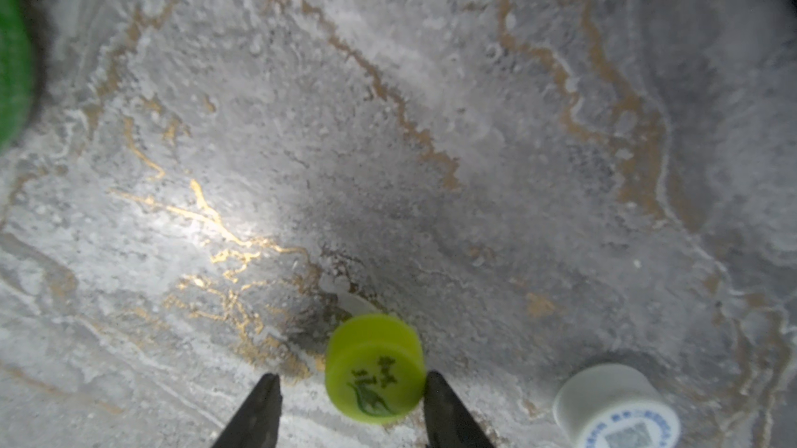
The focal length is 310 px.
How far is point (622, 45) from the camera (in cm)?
7.0
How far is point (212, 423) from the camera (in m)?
0.112
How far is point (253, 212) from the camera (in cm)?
8.5
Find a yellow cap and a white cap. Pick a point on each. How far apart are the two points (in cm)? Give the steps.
Yellow cap: pixel (374, 350), depth ≈ 8.5 cm
White cap: pixel (620, 426), depth ≈ 9.1 cm
Offset in the image plane ≈ 7.6 cm
Depth offset = 9.1 - 8.5 = 0.6 cm
Distance = √(offset in the image plane² + depth offset²) = √(7.6² + 0.6²) = 7.6 cm
